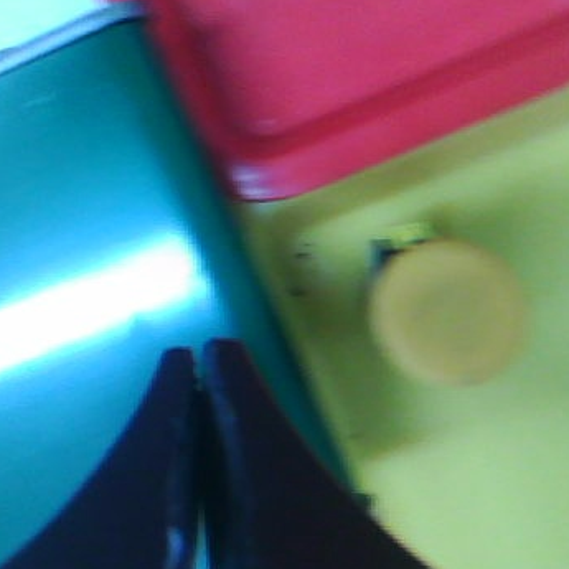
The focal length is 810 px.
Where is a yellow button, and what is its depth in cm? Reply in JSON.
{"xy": [446, 305], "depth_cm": 20.9}
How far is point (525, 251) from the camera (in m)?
0.28
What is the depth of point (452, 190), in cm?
28.3
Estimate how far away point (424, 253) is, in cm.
21.0
